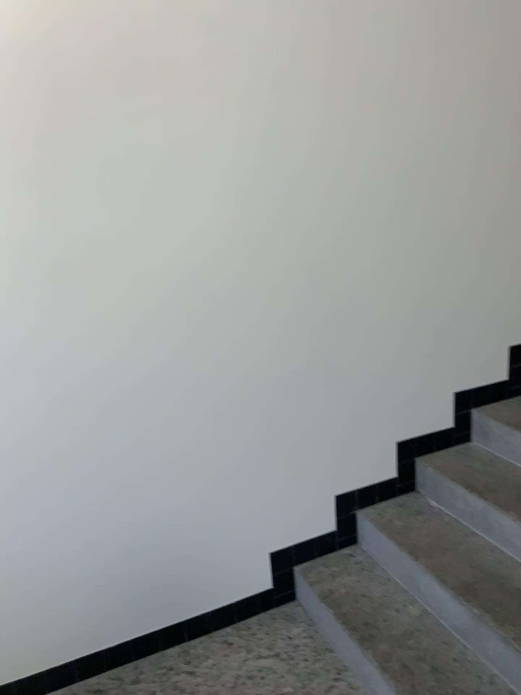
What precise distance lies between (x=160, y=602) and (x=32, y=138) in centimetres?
160

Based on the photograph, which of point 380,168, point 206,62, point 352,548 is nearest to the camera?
point 206,62

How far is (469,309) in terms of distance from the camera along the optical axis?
2393mm

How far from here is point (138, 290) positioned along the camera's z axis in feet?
5.91

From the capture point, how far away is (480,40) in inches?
83.8

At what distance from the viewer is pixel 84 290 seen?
173cm

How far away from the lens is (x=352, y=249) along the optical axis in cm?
210

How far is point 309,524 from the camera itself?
7.48ft

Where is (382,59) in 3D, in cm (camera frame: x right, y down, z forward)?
(42, -96, 198)

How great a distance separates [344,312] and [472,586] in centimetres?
101

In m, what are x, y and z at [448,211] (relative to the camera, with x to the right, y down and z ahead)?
(0.73, -0.50, 2.24)

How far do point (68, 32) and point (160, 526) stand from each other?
5.11ft

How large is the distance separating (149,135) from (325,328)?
90 cm

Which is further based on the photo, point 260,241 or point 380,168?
point 380,168

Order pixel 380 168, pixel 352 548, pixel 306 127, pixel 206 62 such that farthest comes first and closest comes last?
pixel 352 548, pixel 380 168, pixel 306 127, pixel 206 62

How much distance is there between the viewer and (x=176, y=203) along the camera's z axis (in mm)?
1794

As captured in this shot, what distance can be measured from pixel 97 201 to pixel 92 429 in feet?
2.32

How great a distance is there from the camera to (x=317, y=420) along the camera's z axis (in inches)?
86.3

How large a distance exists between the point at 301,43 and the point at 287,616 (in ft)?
6.70

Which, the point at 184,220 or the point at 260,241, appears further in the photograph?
the point at 260,241

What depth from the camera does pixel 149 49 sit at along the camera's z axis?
5.46 feet

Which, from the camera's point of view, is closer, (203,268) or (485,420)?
(203,268)

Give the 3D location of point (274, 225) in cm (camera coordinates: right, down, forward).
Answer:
(5, -39, 195)
